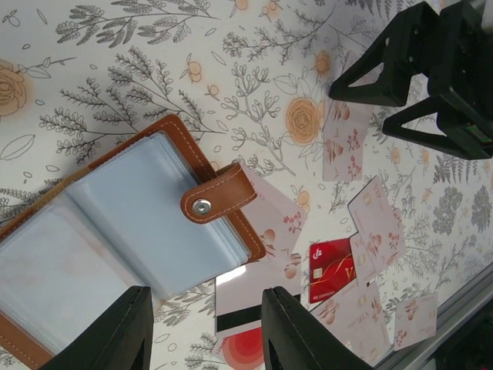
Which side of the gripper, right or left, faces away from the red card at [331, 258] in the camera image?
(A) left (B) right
(A) left
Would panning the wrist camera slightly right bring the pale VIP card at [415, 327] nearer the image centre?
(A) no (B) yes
(B) yes
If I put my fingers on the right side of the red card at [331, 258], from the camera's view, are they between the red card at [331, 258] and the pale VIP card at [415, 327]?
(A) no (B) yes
(B) yes
